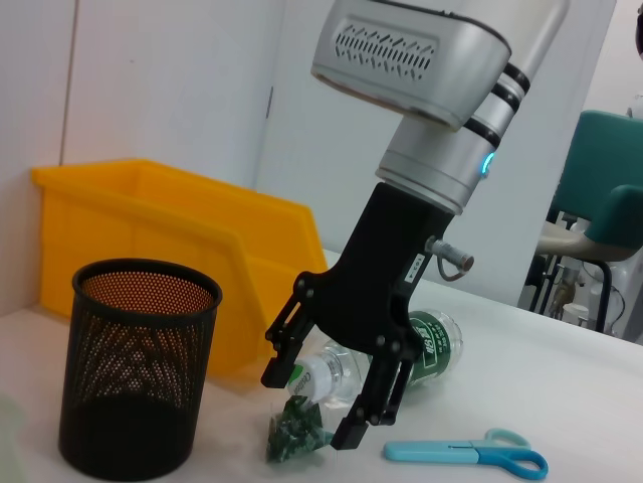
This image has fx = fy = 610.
The pen holder seen at (x=136, y=367) sits 32.3 cm from the camera.
Taking depth into account, point (x=310, y=172) and the pen holder seen at (x=136, y=367) are 58.5 cm apart.
Measured from the camera, the farther of the yellow bin seen at (x=170, y=243) and point (x=540, y=152) is point (x=540, y=152).
The actual distance between point (x=275, y=254) and the yellow bin seen at (x=170, y=243) is close to 13.2 cm.
Point (x=310, y=172) is at a depth of 87.7 cm.
